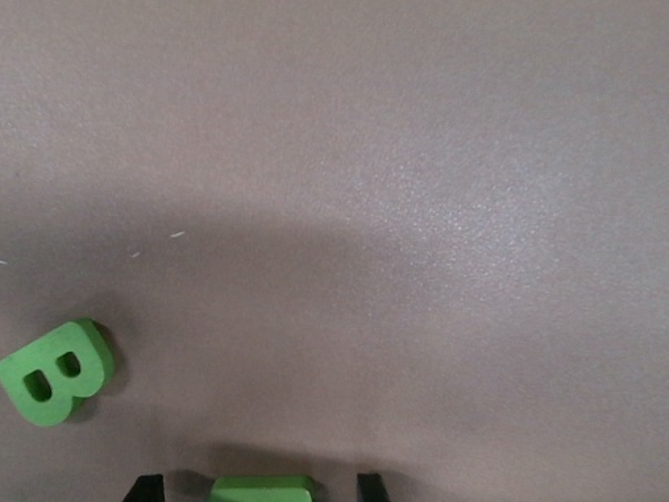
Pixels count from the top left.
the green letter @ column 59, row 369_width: 2.3 cm
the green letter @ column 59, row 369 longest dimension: 3.2 cm
